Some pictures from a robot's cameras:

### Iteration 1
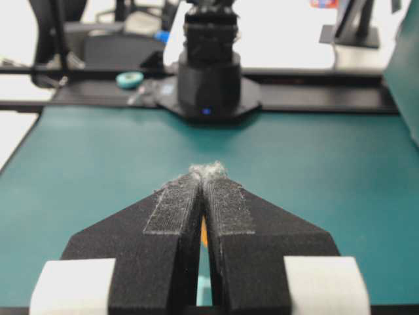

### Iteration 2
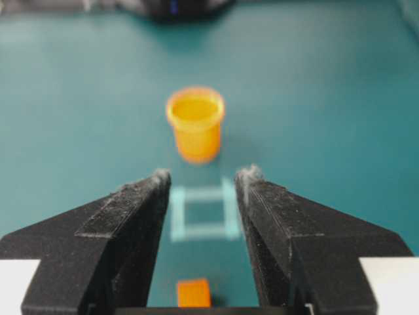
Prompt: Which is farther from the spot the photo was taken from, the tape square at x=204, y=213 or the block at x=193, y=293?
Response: The tape square.

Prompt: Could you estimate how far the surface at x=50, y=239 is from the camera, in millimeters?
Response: About 85 millimeters.

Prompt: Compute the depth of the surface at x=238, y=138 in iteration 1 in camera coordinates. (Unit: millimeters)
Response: About 780 millimeters.

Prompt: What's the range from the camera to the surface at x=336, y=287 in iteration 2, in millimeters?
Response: About 77 millimeters.

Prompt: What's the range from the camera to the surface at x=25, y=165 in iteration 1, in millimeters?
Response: About 683 millimeters.

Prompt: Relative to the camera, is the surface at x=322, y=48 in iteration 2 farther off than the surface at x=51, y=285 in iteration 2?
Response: Yes.

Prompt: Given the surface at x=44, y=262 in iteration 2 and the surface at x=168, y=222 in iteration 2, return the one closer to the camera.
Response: The surface at x=44, y=262 in iteration 2.

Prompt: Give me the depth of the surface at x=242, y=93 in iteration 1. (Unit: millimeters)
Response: About 885 millimeters.

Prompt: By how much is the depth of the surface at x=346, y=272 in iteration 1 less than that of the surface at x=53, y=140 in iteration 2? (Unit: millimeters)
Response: 447 millimeters.

